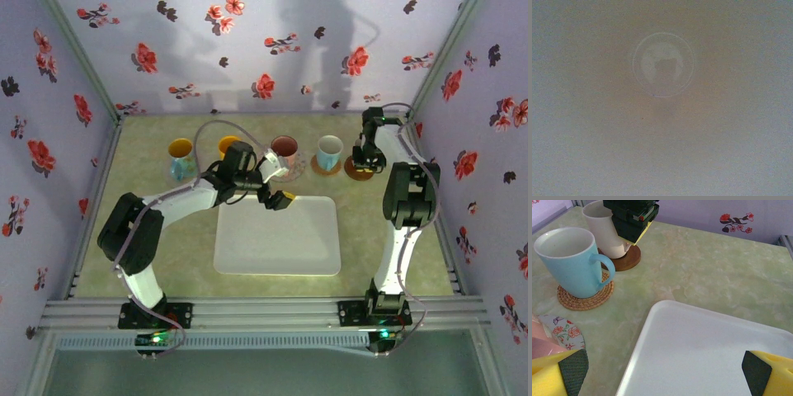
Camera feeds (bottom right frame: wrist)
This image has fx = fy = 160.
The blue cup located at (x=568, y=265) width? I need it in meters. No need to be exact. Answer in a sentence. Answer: The width of the blue cup located at (x=568, y=265) is 0.08 m.
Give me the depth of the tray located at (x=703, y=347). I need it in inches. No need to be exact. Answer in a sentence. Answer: Relative to the camera, the tray located at (x=703, y=347) sits at a depth of 10 in.
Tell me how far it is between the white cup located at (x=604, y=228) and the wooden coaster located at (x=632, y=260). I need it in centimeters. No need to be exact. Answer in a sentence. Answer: The vector from the white cup located at (x=604, y=228) to the wooden coaster located at (x=632, y=260) has a length of 10 cm.
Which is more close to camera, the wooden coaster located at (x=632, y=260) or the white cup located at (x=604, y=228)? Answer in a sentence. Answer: Between the wooden coaster located at (x=632, y=260) and the white cup located at (x=604, y=228), the one closer to the camera is the white cup.
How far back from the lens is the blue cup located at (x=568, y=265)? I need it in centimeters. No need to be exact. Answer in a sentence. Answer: The blue cup located at (x=568, y=265) appears at a camera distance of 23 cm.
